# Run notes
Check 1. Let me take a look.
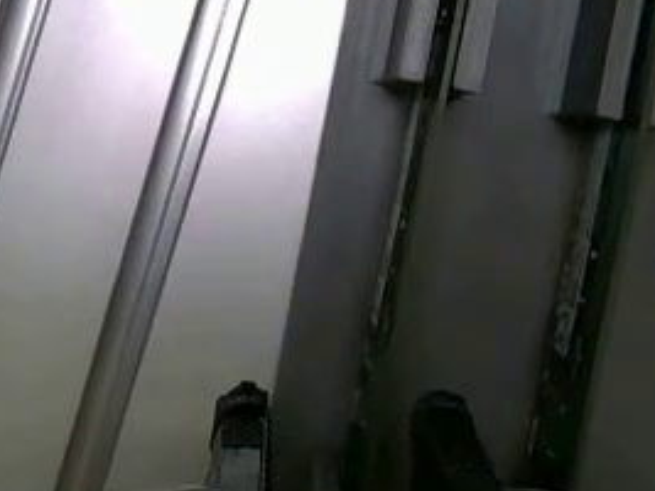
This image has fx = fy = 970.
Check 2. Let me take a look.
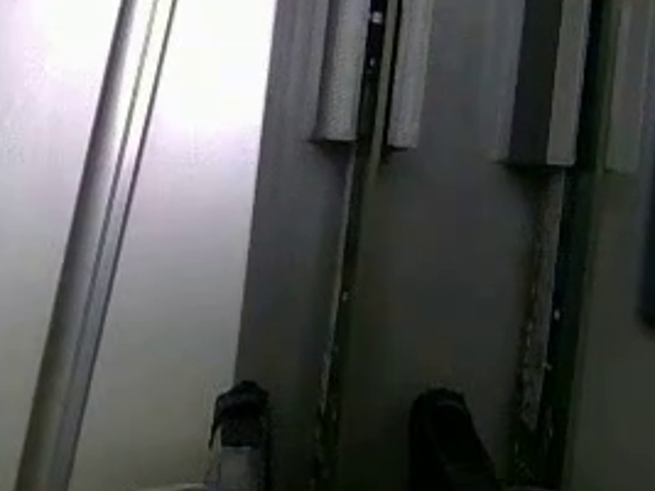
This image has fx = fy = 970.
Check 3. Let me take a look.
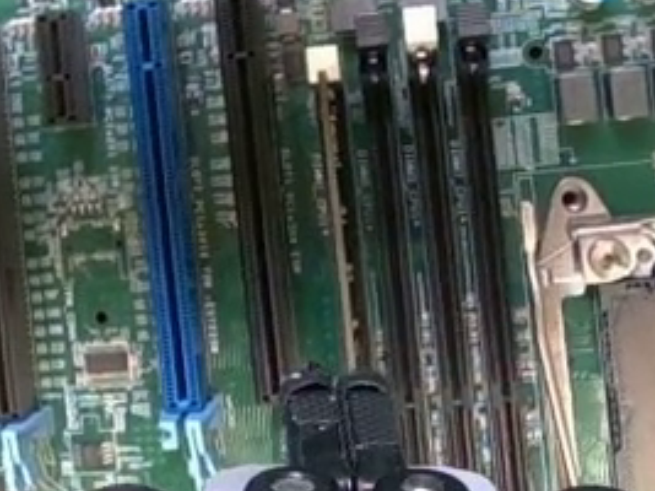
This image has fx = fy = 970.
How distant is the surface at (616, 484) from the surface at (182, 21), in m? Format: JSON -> {"answer_m": 0.138}
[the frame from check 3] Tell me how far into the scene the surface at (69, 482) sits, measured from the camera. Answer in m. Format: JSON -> {"answer_m": 0.227}
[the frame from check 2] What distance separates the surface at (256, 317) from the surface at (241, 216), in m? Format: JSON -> {"answer_m": 0.019}
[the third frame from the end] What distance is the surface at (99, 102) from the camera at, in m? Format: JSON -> {"answer_m": 0.196}
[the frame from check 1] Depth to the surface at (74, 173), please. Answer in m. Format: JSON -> {"answer_m": 0.197}
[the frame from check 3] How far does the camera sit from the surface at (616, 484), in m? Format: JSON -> {"answer_m": 0.216}
